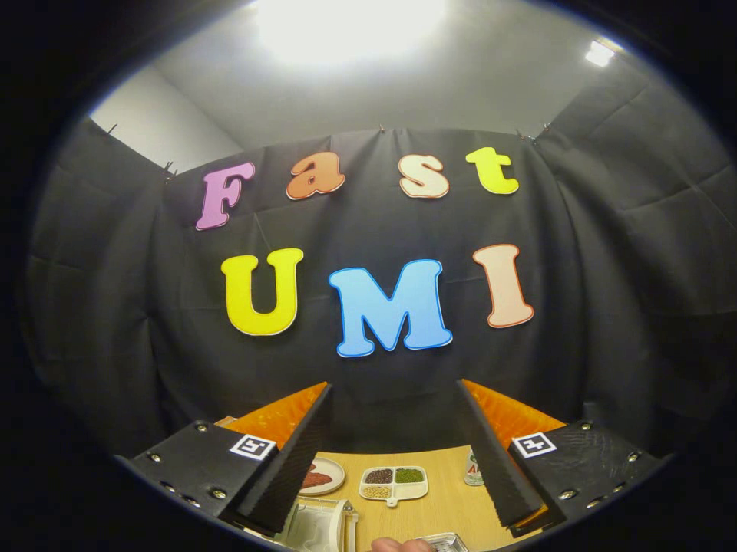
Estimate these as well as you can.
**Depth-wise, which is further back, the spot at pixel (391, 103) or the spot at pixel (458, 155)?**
the spot at pixel (391, 103)

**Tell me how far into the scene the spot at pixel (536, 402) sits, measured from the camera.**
554 mm

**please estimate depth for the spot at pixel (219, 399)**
639 mm

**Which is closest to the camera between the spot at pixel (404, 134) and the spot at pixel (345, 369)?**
the spot at pixel (345, 369)

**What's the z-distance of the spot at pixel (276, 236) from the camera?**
726 mm

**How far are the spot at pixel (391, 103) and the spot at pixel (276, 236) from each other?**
1492 mm

